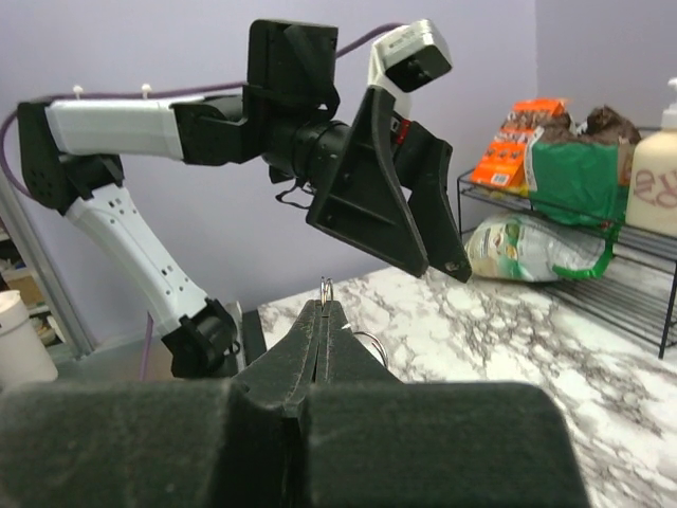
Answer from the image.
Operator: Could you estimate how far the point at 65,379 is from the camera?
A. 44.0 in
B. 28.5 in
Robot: B
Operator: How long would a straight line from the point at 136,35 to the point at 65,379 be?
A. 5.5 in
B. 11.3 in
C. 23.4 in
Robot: C
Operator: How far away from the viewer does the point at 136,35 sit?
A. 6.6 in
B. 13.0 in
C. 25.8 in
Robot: C
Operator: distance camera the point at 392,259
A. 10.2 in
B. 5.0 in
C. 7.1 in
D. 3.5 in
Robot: A
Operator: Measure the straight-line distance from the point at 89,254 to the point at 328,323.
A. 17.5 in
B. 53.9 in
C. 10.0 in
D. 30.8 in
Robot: D
